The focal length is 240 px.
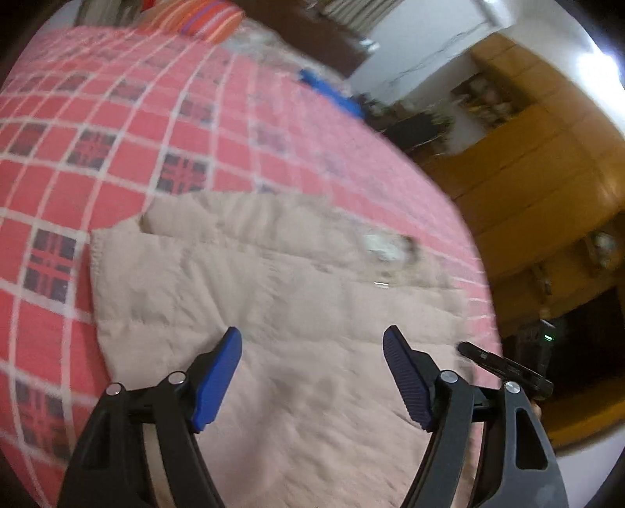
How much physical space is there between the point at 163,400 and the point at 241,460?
8.3cm

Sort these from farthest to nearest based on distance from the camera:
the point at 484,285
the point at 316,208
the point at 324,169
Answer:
the point at 484,285
the point at 324,169
the point at 316,208

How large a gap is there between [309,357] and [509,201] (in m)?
2.008

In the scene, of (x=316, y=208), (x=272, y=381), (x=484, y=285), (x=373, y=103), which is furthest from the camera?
(x=373, y=103)

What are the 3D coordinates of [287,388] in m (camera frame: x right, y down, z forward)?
(-0.016, 0.081, 0.143)

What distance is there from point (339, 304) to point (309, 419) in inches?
3.94

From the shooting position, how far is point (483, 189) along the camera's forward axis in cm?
153.0

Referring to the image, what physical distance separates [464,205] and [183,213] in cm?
210.3

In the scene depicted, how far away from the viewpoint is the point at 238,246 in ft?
0.531

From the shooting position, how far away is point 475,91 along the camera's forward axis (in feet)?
6.165

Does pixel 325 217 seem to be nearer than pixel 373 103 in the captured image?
Yes

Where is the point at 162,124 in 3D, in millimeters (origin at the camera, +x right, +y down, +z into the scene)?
(-155, -147, 180)

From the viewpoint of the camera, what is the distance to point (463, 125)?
2181 millimetres

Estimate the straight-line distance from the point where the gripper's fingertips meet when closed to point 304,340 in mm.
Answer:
42

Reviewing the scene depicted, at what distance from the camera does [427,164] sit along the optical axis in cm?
200.5

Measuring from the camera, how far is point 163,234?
13.2 cm

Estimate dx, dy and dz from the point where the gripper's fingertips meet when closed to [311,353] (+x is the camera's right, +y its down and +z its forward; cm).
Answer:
(-0.1, 2.9, 3.6)

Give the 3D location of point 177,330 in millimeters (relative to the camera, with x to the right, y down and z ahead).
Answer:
(-75, 35, 114)

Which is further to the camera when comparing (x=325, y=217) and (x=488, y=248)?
(x=488, y=248)

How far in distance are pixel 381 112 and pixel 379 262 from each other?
2.657m

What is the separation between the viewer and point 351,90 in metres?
2.285

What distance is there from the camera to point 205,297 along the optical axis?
0.132 metres

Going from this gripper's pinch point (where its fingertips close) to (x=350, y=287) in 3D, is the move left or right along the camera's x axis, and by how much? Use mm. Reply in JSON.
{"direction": "right", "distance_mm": 36}

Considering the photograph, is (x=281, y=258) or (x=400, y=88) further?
(x=400, y=88)

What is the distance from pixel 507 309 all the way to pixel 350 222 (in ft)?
6.495

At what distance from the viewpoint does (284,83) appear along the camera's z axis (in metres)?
0.388

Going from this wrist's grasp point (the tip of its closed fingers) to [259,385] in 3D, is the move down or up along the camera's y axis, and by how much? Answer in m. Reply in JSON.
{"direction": "down", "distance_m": 0.039}
